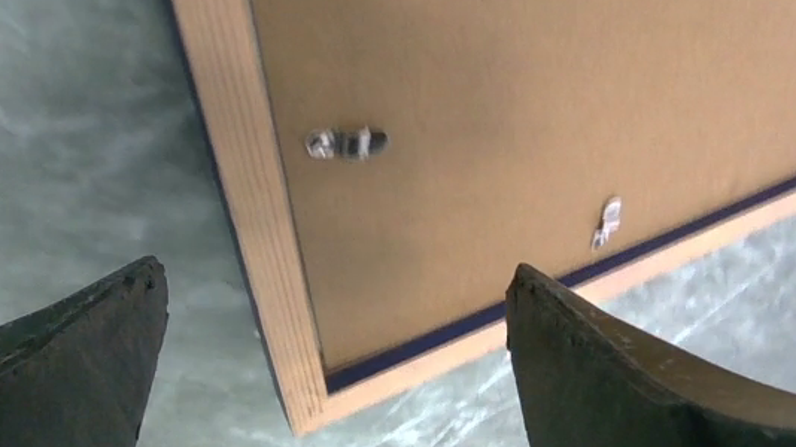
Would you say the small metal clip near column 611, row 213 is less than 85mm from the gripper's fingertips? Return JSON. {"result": false}
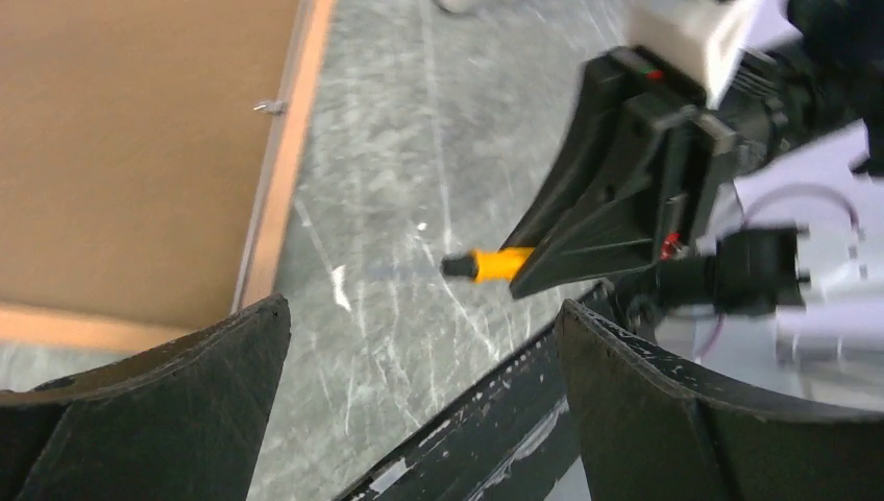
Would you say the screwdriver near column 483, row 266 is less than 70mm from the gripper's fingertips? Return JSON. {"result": false}
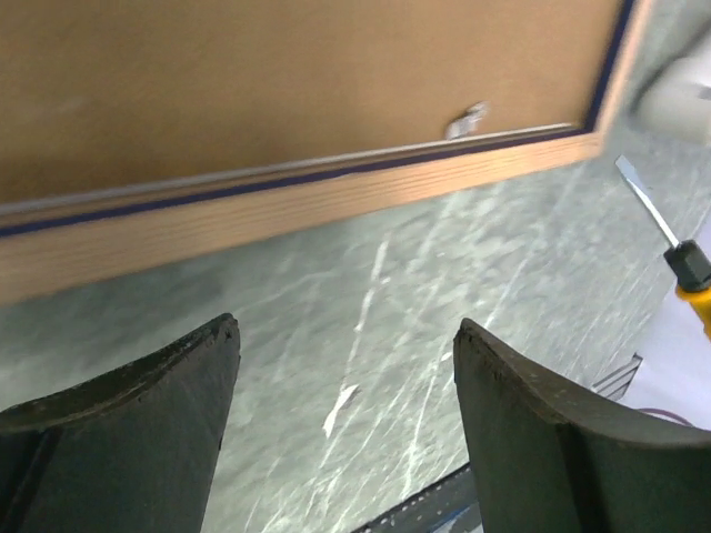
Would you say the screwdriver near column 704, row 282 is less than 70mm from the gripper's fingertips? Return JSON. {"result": false}
